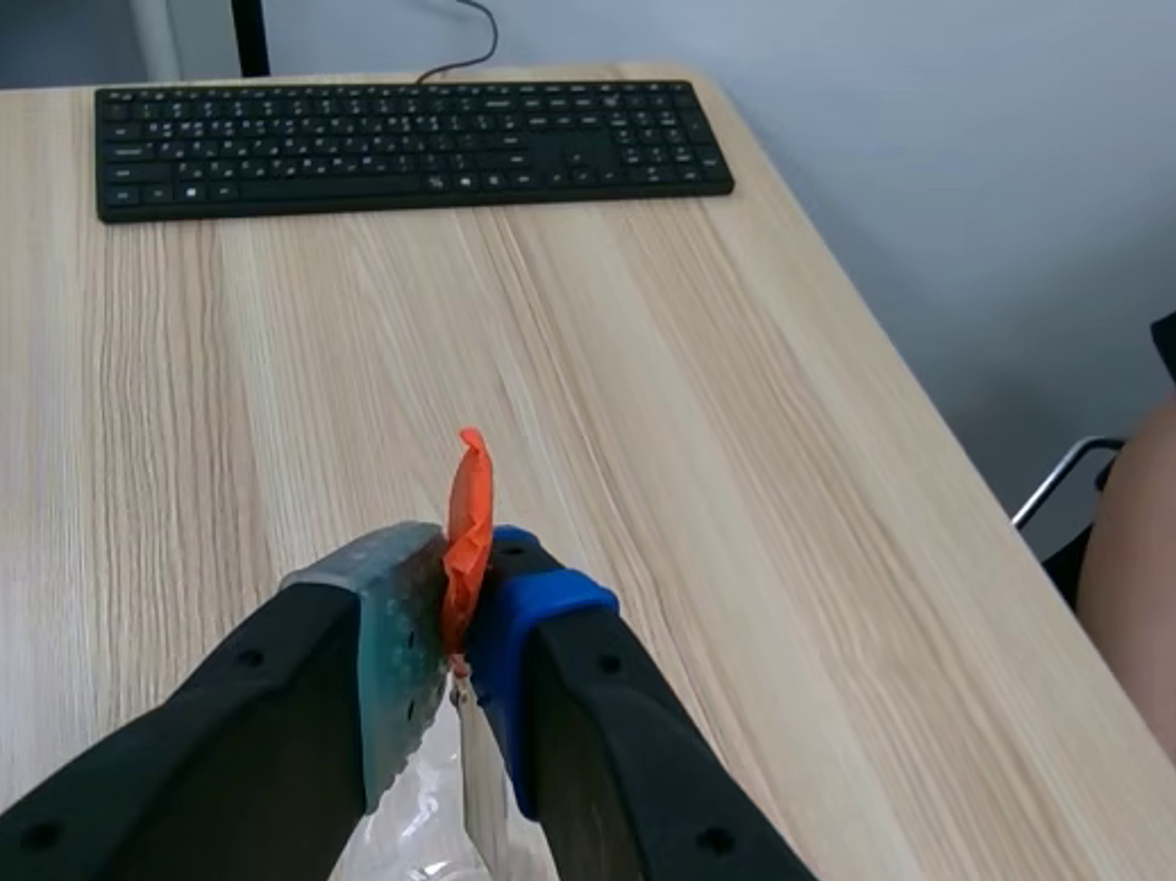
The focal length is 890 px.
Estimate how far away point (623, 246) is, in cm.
58.6
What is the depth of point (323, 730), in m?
0.094
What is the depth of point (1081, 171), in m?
0.661
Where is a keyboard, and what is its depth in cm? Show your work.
Location: (182, 153)
Opposite edges: (96, 156), (708, 129)
Apparent size = sqrt((708 - 96)^2 + (156 - 129)^2) = 613 px
Real size ≈ 41.4 cm
Distance = focal length * real size / apparent size = 890 * 41.4 / 613 = 60.1 cm
